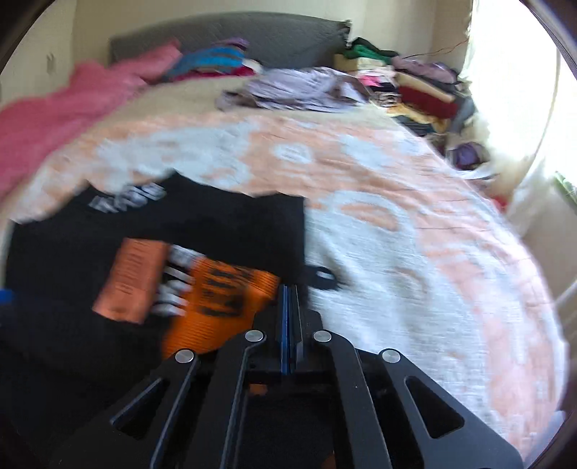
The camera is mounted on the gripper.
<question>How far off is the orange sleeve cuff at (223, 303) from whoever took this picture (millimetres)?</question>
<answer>118</answer>
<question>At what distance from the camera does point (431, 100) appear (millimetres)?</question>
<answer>1083</answer>
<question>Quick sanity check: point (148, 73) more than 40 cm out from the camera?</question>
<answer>Yes.</answer>
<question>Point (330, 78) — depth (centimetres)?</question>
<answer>60.4</answer>
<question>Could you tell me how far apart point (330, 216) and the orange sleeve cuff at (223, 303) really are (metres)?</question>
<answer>0.145</answer>
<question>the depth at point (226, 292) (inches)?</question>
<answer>4.8</answer>
